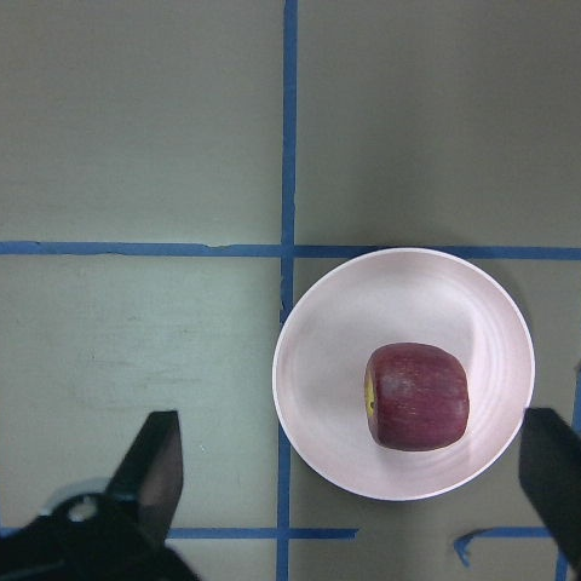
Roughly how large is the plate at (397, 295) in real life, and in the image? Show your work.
True size: about 19.8 cm
Edges: (272, 374), (534, 374)
Apparent size = 534 - 272 = 262 px
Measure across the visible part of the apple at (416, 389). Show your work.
True size: about 7.3 cm
Edges: (416, 343), (416, 450)
Apparent size = 450 - 343 = 107 px
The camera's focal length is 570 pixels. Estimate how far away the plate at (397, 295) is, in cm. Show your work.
Distance from the camera = focal length * true size / apparent size = 570 * 19.8 / 262 = 43.1 cm
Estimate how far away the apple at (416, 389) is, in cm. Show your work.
Distance from the camera = focal length * true size / apparent size = 570 * 7.3 / 107 = 38.9 cm
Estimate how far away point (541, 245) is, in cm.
43.9
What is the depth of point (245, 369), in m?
0.451
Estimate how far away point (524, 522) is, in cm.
48.0
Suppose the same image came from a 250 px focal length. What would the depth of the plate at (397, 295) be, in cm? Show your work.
Distance from the camera = focal length * true size / apparent size = 250 * 19.8 / 262 = 18.9 cm
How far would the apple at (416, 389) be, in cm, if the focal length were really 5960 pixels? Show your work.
Distance from the camera = focal length * true size / apparent size = 5960 * 7.3 / 107 = 406.6 cm
